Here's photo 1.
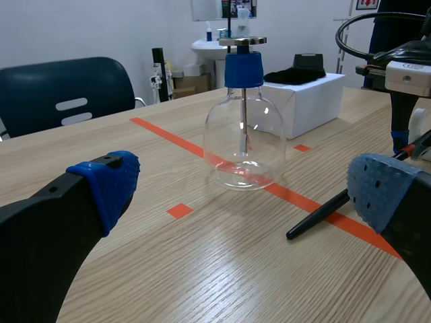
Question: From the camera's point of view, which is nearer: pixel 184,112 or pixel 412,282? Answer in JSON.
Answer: {"value": "pixel 412,282"}

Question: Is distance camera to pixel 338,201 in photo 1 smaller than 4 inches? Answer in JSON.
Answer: {"value": false}

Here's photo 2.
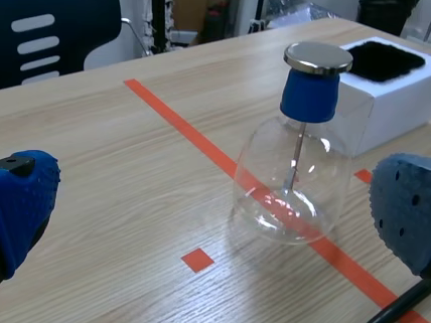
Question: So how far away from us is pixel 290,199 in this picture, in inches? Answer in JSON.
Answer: {"value_in": 12.2}

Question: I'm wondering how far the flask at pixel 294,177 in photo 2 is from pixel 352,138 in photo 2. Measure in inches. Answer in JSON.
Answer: {"value_in": 6.8}

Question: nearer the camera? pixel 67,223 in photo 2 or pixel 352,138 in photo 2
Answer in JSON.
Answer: {"value": "pixel 67,223 in photo 2"}

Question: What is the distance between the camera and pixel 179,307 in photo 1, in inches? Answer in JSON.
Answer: {"value_in": 6.9}

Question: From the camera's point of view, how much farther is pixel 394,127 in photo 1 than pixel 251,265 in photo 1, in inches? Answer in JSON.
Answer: {"value_in": 4.2}

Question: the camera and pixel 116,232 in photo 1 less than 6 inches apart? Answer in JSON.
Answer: {"value": false}

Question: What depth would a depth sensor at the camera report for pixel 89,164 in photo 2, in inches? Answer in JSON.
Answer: {"value_in": 16.2}

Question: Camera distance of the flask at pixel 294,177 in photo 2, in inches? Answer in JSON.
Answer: {"value_in": 12.0}

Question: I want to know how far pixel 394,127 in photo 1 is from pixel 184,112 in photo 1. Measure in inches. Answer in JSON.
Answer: {"value_in": 15.4}

